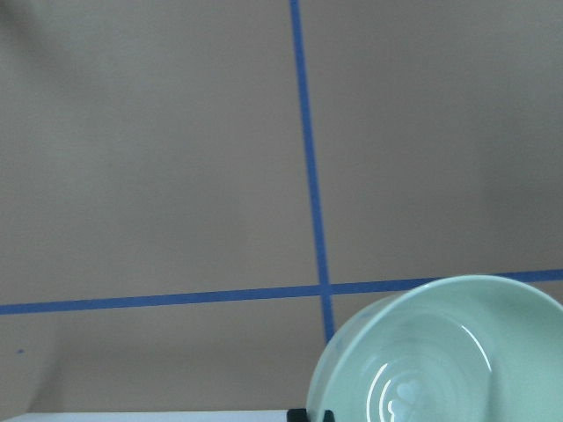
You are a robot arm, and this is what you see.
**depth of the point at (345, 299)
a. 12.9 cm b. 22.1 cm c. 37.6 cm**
c.

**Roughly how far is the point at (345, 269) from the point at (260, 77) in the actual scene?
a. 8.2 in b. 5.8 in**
a.

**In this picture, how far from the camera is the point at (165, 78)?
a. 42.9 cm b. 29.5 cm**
a.

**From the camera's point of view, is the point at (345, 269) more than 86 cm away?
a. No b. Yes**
a.

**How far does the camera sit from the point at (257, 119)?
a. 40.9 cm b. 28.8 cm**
a.

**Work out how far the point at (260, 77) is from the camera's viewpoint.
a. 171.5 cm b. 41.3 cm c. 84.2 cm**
b.

